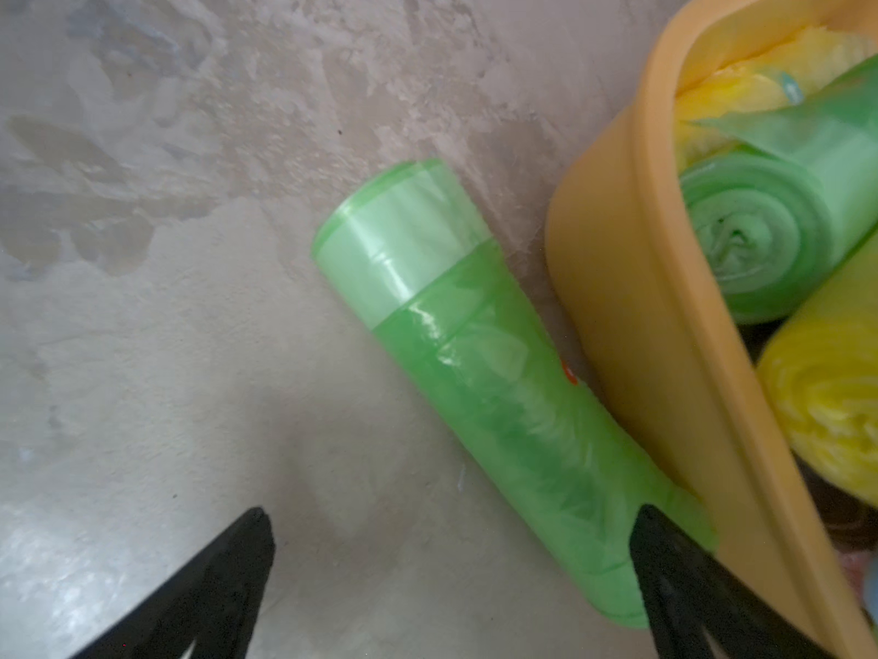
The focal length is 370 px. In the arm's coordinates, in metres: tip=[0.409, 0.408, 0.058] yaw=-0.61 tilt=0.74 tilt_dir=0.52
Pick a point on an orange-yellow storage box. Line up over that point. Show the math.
Orange-yellow storage box: pixel (659, 342)
Where the gripper would land: (411, 501)
Gap right in the image ≈ 0.060 m
Gap up in the image ≈ 0.049 m
Image right, in the arm's axes = (cos(yaw), sin(yaw)) = (cos(-0.61), sin(-0.61)) = (0.820, -0.573)
Image up, in the arm's axes = (-sin(yaw), cos(yaw)) = (0.573, 0.820)
Move = gap right × image right + gap up × image up = 0.060 × (0.820, -0.573) + 0.049 × (0.573, 0.820) = (0.077, 0.006) m
Goal = tip + move = (0.409, 0.408) + (0.077, 0.006) = (0.486, 0.414) m
Distance to move = √(0.077² + 0.006²) = 0.077 m
Lined up before moving (within 0.02 m)? 0.077 ≥ 0.02, so no
